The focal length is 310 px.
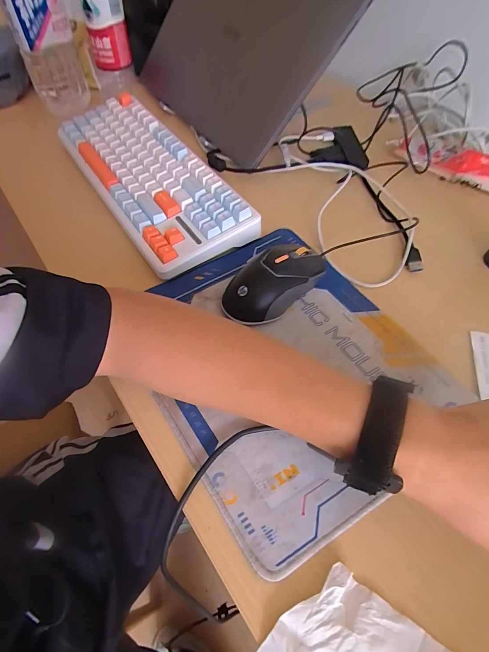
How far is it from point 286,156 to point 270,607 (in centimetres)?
53.2

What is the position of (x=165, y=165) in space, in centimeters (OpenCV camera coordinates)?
(-10.9, -19.6, 44.7)

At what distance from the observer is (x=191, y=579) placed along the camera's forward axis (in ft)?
2.42

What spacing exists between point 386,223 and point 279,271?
0.643ft

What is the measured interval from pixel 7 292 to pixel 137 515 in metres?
0.36

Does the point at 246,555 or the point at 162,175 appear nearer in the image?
the point at 246,555

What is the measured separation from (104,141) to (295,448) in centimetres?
50.7

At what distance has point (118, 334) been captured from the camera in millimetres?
233

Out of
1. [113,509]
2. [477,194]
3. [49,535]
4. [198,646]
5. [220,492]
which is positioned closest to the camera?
[220,492]

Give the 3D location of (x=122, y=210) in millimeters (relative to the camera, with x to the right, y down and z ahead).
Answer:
(-160, -136, 416)

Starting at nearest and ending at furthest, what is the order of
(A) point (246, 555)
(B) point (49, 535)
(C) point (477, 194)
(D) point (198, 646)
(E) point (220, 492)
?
(A) point (246, 555), (E) point (220, 492), (B) point (49, 535), (C) point (477, 194), (D) point (198, 646)

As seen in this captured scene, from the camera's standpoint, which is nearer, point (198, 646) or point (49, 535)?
point (49, 535)

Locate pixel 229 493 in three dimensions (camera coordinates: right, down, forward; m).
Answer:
(-0.013, 0.136, 0.222)

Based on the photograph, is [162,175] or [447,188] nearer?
[162,175]

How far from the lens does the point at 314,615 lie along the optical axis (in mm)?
174

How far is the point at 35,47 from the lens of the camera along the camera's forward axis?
1.858 feet

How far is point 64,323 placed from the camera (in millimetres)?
221

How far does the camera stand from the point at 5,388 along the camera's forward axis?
0.20 meters

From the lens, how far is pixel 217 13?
1.803 ft

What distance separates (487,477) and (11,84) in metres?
0.98

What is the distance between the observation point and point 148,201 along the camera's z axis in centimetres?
41.3

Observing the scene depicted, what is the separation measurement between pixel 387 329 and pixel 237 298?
0.15m

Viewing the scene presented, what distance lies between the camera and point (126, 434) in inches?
18.51
